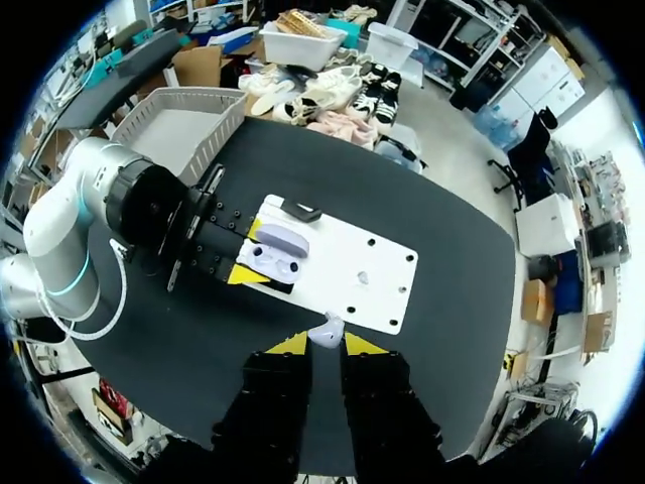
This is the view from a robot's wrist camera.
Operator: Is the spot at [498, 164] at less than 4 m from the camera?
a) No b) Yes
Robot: b)
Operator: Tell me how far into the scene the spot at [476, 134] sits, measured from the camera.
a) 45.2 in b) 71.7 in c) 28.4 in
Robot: b)
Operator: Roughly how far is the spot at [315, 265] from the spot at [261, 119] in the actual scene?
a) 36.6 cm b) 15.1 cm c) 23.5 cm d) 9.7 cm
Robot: a)
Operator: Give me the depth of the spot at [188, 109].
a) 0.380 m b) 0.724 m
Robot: a)
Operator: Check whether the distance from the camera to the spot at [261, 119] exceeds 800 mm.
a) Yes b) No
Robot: b)
